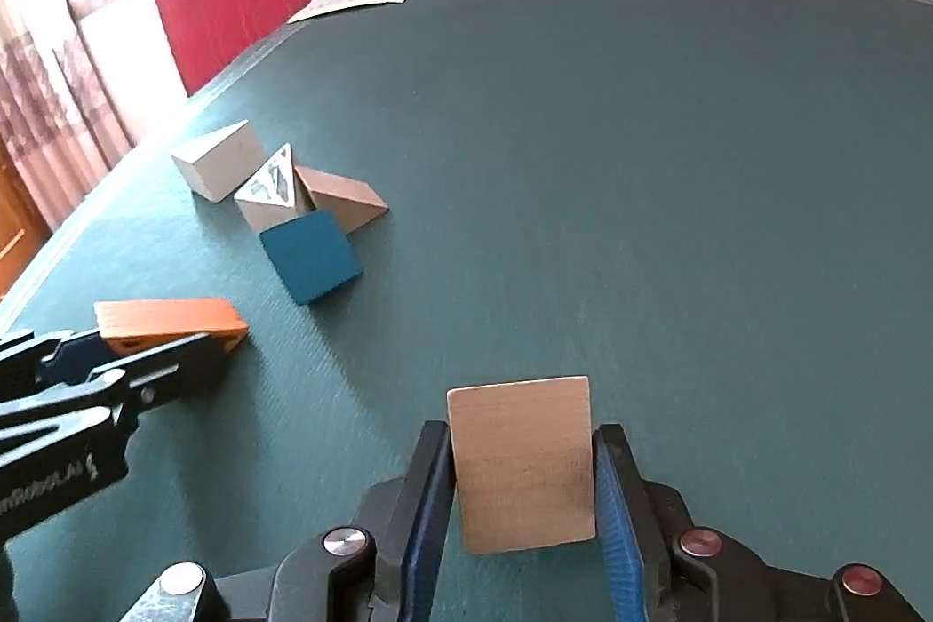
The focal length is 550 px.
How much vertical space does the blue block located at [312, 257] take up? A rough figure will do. I'd say 3 cm.
